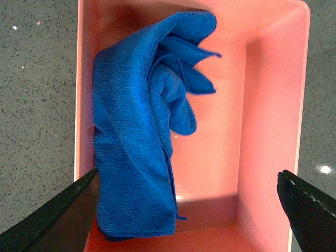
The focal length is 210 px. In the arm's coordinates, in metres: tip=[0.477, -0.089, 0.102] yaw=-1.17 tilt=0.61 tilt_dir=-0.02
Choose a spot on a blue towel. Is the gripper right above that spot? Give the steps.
Blue towel: at (132, 132)
Going straight down, the gripper lands at: (141, 152)
Gap right in the picture ≈ -0.010 m
Gap up in the picture ≈ 0.022 m
Picture right, in the arm's axes = (cos(yaw), sin(yaw)) = (cos(-1.17), sin(-1.17)) = (0.390, -0.921)
Picture up, in the arm's axes = (-sin(yaw), cos(yaw)) = (0.921, 0.390)
Move = gap right × picture right + gap up × picture up = -0.010 × (0.390, -0.921) + 0.022 × (0.921, 0.390) = (0.016, 0.018) m
Goal = tip + move = (0.477, -0.089) + (0.016, 0.018) = (0.493, -0.071) m
Length of the move = √(0.016² + 0.018²) = 0.024 m
Lined up (within 0.02 m)? 0.024 ≥ 0.02, so no
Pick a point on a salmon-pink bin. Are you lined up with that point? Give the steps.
Salmon-pink bin: at (267, 105)
Going straight down, the gripper lands at: (141, 152)
Gap right in the picture ≈ 0.178 m
Gap up in the picture ≈ 0.063 m
Picture right, in the arm's axes = (cos(yaw), sin(yaw)) = (cos(-1.17), sin(-1.17)) = (0.390, -0.921)
Picture up, in the arm's axes = (-sin(yaw), cos(yaw)) = (0.921, 0.390)
Move = gap right × picture right + gap up × picture up = 0.178 × (0.390, -0.921) + 0.063 × (0.921, 0.390) = (0.127, -0.139) m
Goal = tip + move = (0.477, -0.089) + (0.127, -0.139) = (0.604, -0.228) m
Length of the move = √(0.127² + (-0.139)²) = 0.188 m
Lined up (within 0.02 m)? 0.188 ≥ 0.02, so no
